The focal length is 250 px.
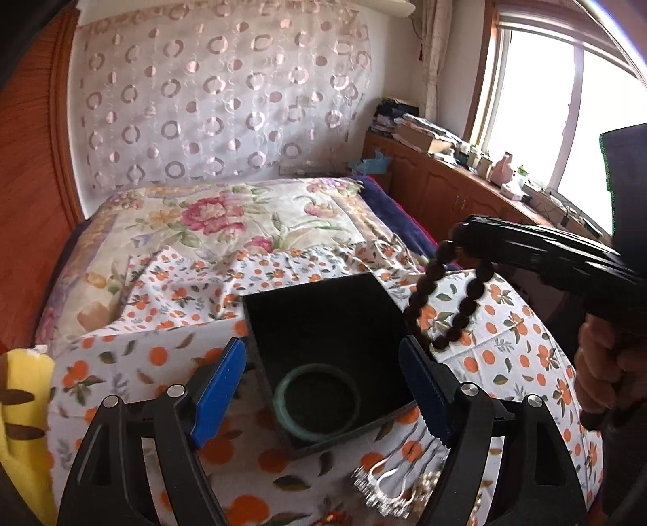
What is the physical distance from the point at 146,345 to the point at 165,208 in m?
0.928

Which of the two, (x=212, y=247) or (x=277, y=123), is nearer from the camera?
(x=212, y=247)

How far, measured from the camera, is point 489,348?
0.252 m

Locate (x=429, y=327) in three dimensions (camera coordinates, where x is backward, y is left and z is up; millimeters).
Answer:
(-270, -125, -61)

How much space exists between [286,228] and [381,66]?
71.83 inches

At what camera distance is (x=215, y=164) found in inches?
64.64

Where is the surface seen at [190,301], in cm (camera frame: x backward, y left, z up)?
(-56.5, 33.5, -6.6)

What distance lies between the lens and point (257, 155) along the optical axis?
1738 mm

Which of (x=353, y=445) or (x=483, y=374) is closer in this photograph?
(x=353, y=445)

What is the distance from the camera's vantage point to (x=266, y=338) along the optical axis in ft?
0.711

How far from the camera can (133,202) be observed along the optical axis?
85.3 cm

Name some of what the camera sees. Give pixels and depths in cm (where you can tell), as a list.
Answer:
- orange-print cloth (134, 364): 17.8 cm
- circle-patterned curtain (218, 101): 132.9 cm
- bed (243, 227): 86.2 cm
- dark wooden bead bracelet (449, 300)
- open black box (324, 324): 23.7 cm
- green jade bangle (318, 399)

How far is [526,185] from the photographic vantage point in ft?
3.630

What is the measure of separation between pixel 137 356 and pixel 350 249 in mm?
722

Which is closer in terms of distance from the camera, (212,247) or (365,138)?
(212,247)

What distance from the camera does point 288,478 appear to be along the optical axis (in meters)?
0.138

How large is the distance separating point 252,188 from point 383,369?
110.2 centimetres

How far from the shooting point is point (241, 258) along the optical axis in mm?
682
